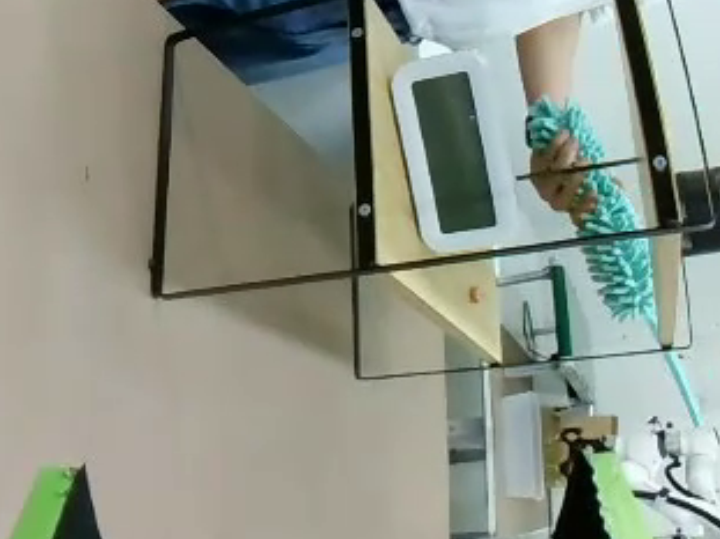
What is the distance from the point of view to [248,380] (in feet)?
2.20

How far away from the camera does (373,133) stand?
0.52m

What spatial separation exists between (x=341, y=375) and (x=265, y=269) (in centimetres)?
19.5

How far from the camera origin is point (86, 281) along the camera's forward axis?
0.49 meters

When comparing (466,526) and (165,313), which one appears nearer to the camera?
(165,313)

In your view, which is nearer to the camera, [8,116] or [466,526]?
[8,116]

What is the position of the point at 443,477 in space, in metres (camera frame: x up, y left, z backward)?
(-0.310, -0.129, -1.225)

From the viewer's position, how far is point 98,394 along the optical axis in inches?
18.93

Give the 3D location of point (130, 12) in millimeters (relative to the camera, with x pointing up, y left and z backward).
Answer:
(184, 161, -563)

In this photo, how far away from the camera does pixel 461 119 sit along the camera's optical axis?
0.54 metres

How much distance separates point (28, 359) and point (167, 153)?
8.52 inches

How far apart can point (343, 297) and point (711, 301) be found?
322.4 cm

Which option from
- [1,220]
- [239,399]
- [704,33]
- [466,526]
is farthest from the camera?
[704,33]

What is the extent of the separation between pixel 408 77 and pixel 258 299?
9.60 inches

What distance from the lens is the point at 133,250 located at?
537mm

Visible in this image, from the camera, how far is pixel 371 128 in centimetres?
51.5

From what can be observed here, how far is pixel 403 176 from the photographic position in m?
0.55

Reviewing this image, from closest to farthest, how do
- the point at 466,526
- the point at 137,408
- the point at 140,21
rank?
the point at 137,408
the point at 140,21
the point at 466,526

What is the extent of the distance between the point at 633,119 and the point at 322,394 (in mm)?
450

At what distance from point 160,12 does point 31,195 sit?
0.23 meters

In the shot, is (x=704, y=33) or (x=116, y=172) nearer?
(x=116, y=172)

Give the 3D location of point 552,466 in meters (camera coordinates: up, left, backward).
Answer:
(-0.605, -0.604, -2.512)

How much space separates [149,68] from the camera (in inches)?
22.87
